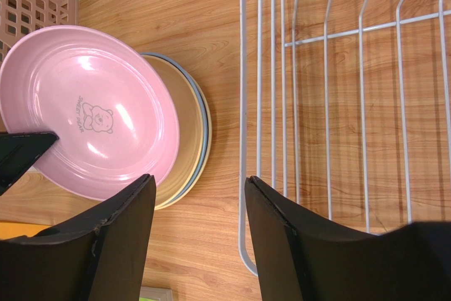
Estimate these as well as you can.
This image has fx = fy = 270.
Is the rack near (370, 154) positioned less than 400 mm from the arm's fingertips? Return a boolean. True
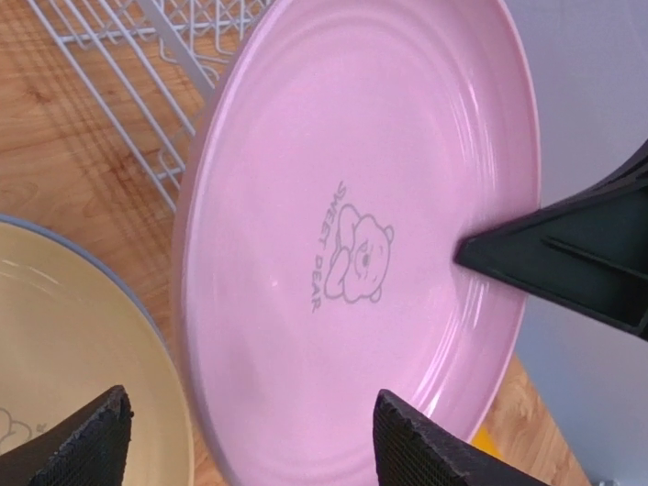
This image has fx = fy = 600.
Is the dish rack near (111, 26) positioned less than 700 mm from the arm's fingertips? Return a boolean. True
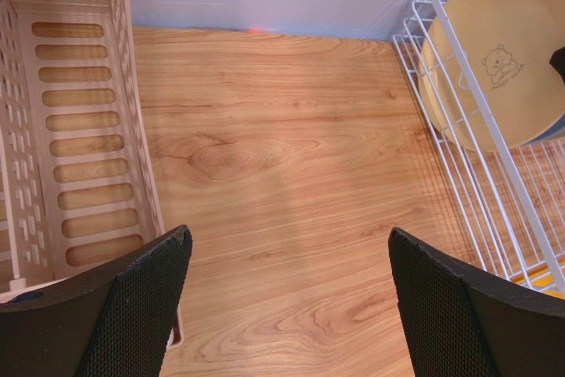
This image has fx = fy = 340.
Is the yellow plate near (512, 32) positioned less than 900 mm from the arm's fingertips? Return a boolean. True
